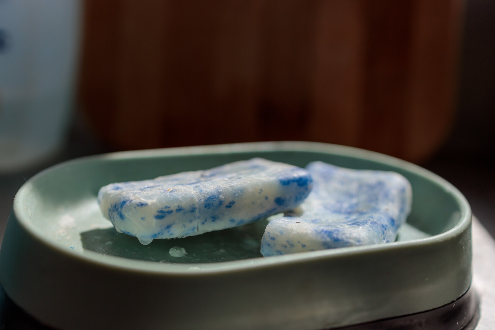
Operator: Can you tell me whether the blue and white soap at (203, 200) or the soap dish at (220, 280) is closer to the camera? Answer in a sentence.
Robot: Between the soap dish at (220, 280) and the blue and white soap at (203, 200), the nearer to the camera turns out to be the soap dish.
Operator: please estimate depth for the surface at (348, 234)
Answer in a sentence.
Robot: Relative to the camera, the surface at (348, 234) sits at a depth of 223 millimeters.
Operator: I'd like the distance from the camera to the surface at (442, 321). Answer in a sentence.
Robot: The surface at (442, 321) sits 228 millimeters from the camera.
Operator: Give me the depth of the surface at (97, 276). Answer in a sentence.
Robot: The depth of the surface at (97, 276) is 198 millimeters.
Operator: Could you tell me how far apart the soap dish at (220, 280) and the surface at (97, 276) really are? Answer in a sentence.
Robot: The real-world distance between the soap dish at (220, 280) and the surface at (97, 276) is approximately 30 millimeters.
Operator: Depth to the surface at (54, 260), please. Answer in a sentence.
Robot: The estimated depth of the surface at (54, 260) from the camera is 204 millimeters.
